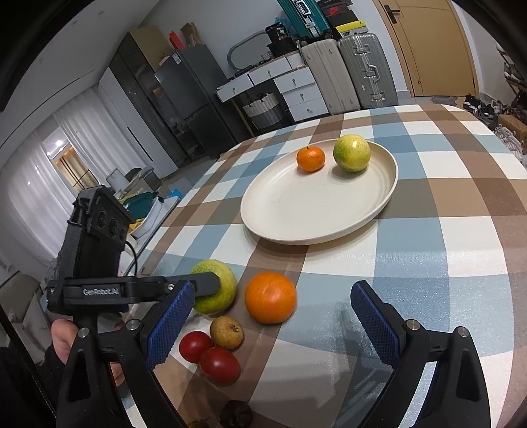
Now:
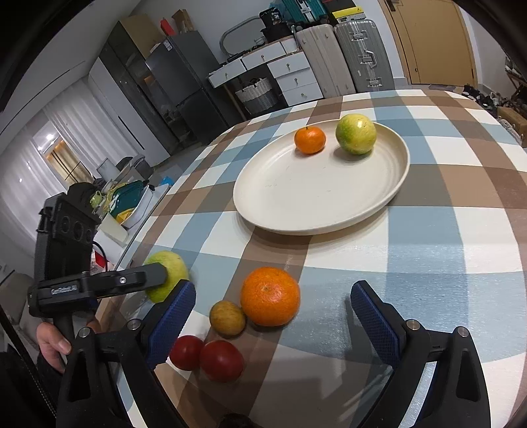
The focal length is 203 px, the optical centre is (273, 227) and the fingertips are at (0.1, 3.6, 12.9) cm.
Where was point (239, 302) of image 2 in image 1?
[243, 302]
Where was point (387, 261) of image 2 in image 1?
[374, 267]
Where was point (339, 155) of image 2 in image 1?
[336, 173]
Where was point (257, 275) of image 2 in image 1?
[259, 278]
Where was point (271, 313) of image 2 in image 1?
[271, 311]
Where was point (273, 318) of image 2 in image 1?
[272, 316]
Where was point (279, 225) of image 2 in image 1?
[281, 236]
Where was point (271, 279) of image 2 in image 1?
[271, 282]
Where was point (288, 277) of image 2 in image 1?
[286, 281]
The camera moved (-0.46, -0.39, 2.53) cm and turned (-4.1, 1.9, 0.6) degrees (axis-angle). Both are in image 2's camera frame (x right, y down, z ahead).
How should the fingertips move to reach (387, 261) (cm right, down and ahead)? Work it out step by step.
Same point in image 1: (374, 267)
Lens distortion: too large to triangulate
Depth ≈ 13.4 cm
Right of the camera ≈ 8.6 cm
Down from the camera ≈ 2.5 cm
Offset = (right, down, depth) − fingertips = (8.6, 2.5, 13.4) − (0.1, 3.6, 12.9) = (8.5, -1.1, 0.5) cm
Is that point where the fingertips would close? no
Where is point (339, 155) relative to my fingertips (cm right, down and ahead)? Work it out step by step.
Same point in image 1: (336, 173)
Lens distortion: small
Without the rotation = (336, 173) rotated by (4.1, -1.9, -0.6) degrees = (329, 157)
Shift in x = 329 − 339 = -10 px
Pixels from centre = 329 − 273 = 56 px
Depth = (focal length × move right − pixels from centre × move ahead) ÷ shift = (203 × (-0.46) − 56 × 2.53) ÷ (-10) = (-93.38 − 141.68) ÷ (-10) = -235.06 ÷ (-10) = 23.5 cm
Right of the camera ≈ 8.4 cm
Down from the camera ≈ -9.1 cm
Offset = (right, down, depth) − fingertips = (8.4, -9.1, 23.5) − (0.1, 3.6, 12.9) = (8.3, -12.7, 10.6) cm
Is that point where the fingertips would close? no
